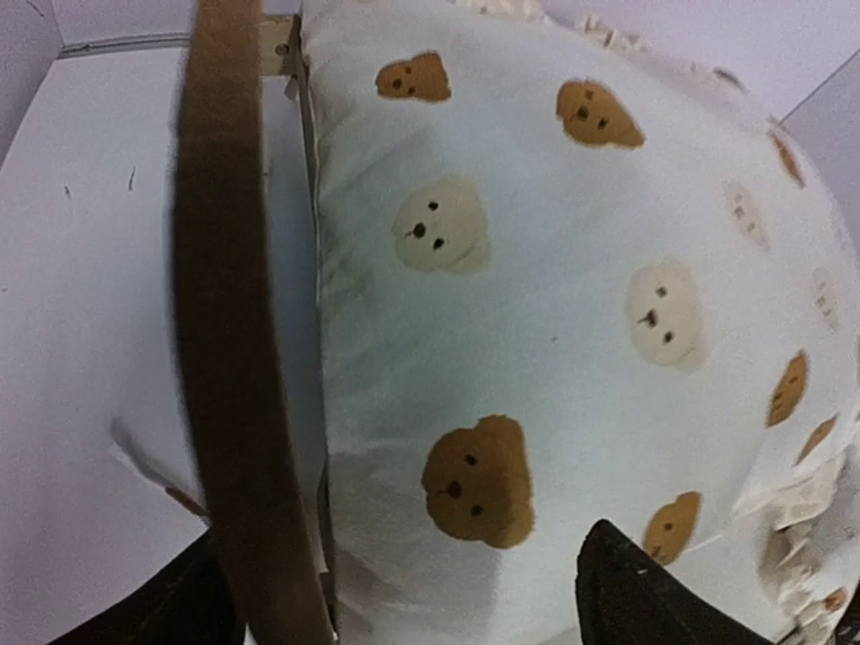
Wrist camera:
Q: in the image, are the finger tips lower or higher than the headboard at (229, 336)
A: Lower.
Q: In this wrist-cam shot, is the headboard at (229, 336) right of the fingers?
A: Nope.
